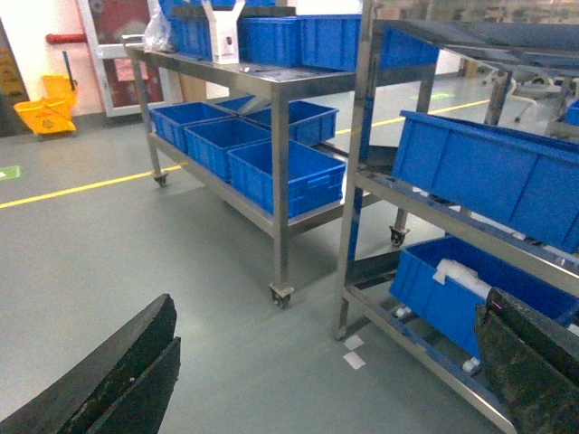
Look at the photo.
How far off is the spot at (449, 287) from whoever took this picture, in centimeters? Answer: 101.2
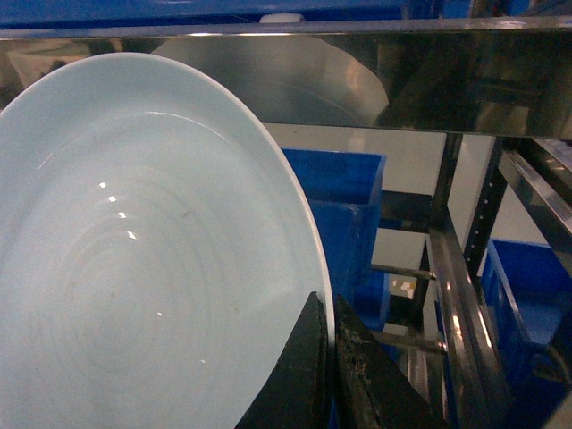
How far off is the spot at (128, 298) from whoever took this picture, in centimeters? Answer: 13.1
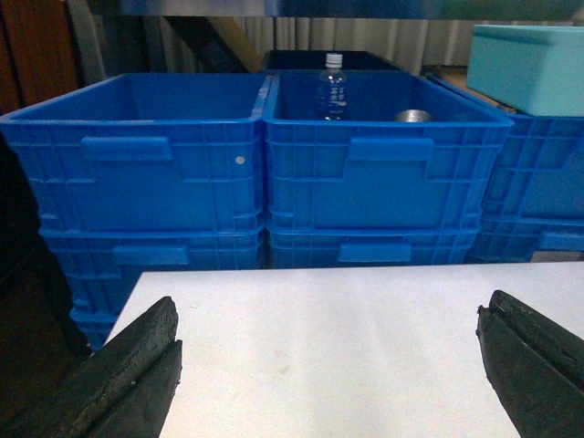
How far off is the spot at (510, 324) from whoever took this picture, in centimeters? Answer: 8.7
